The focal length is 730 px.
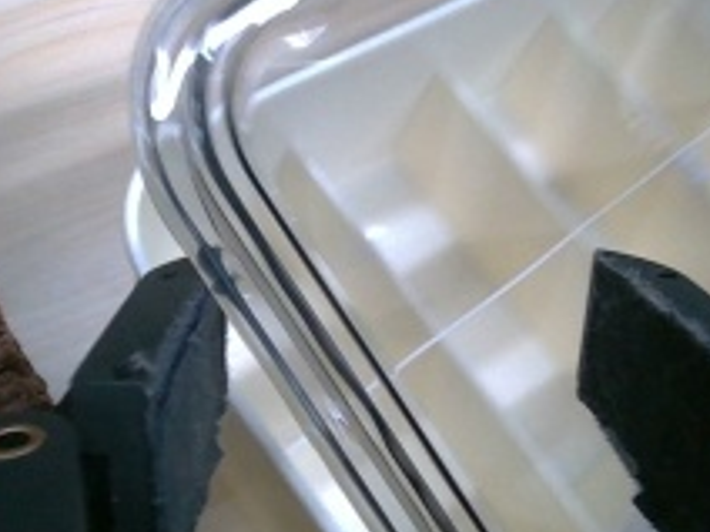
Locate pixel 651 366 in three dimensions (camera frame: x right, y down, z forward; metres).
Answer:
(0.035, 0.012, 0.086)

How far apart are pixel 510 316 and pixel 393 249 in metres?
0.043

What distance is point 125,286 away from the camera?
0.216 m

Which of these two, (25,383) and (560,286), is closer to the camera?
(25,383)

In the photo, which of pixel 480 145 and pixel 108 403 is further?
pixel 480 145

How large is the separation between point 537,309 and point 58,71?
175mm

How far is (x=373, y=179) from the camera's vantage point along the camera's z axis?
229mm

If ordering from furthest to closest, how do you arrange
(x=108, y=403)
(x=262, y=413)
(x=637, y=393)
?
(x=262, y=413)
(x=637, y=393)
(x=108, y=403)

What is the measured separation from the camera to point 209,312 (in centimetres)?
9.0

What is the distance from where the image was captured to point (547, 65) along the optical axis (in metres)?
0.251

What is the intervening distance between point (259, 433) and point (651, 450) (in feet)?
0.454

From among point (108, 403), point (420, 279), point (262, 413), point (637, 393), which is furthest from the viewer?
point (420, 279)

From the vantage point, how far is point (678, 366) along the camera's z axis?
80mm

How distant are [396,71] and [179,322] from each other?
0.142 m

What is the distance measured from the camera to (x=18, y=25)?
0.781 ft

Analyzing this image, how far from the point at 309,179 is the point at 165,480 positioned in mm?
144

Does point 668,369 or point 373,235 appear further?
point 373,235

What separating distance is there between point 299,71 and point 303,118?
1.3cm

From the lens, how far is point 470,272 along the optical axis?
0.236m

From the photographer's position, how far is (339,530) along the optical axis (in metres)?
0.203

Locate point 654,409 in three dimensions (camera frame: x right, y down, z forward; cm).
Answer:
(3.5, 1.7, 8.5)

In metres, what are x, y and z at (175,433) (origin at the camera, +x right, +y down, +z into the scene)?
(-0.019, 0.017, 0.075)

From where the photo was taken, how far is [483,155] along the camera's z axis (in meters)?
0.238
